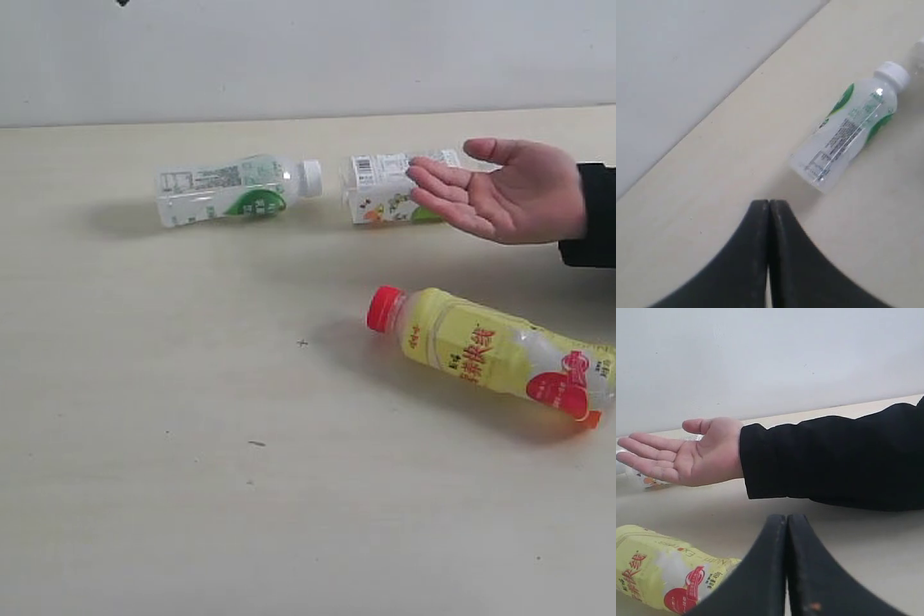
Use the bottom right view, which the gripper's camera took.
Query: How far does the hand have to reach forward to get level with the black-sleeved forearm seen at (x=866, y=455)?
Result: Around 19 cm
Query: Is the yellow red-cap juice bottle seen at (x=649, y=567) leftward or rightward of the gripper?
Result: Left
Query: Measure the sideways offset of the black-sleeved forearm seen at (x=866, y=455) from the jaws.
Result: Right: 8 cm
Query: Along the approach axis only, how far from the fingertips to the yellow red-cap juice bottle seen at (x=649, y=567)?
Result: Around 13 cm
